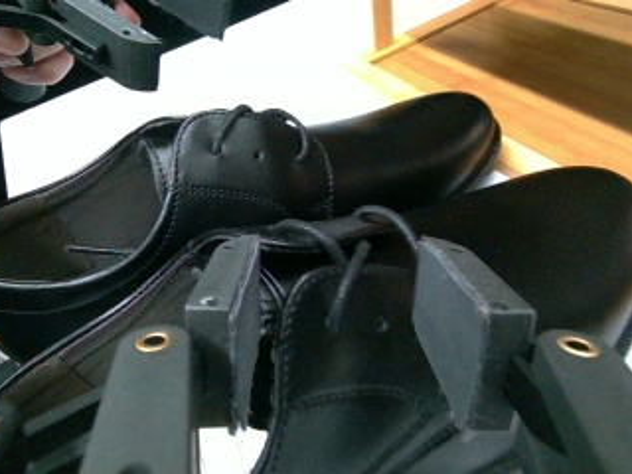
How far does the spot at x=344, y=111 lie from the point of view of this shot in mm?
~344 mm.
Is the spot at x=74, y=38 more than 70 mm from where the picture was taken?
Yes.
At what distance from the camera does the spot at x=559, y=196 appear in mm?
~187 mm.
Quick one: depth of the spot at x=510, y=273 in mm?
~159 mm.
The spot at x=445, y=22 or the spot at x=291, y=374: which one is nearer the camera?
The spot at x=291, y=374.
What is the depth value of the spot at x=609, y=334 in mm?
~160 mm.
